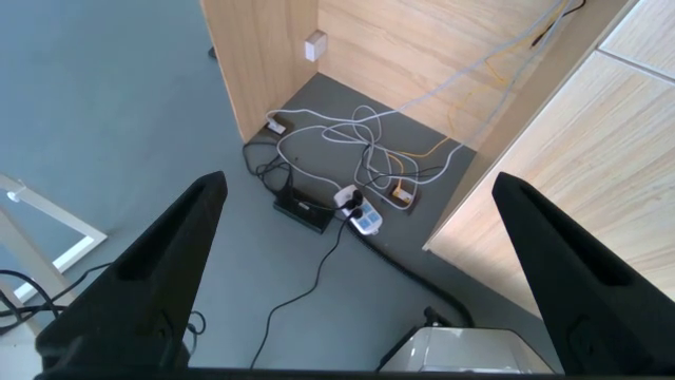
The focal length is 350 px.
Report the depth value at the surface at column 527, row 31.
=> 855 mm.
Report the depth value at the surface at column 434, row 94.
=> 1129 mm.
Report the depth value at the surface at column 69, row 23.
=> 1386 mm.
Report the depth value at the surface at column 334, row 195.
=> 1107 mm.
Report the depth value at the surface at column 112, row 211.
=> 1040 mm.
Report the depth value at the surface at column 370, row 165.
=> 1160 mm.
